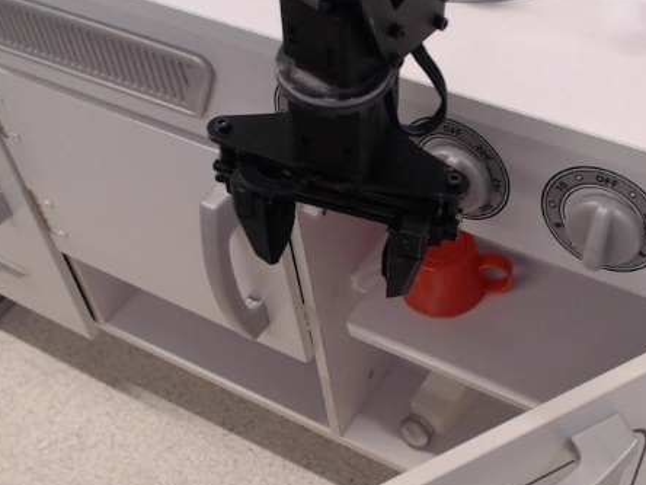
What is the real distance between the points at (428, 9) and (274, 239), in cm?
13.3
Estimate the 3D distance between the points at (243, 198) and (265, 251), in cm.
3.4
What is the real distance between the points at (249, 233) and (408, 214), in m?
0.07
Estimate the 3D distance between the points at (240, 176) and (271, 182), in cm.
1.3
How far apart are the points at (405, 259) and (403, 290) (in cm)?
2.3
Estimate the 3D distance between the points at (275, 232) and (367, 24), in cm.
13.3
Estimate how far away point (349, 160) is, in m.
0.32
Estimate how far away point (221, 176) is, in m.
0.36
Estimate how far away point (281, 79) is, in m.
0.29
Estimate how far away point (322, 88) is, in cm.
29.2
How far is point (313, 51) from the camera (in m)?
0.28
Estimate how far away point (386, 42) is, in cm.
27.6
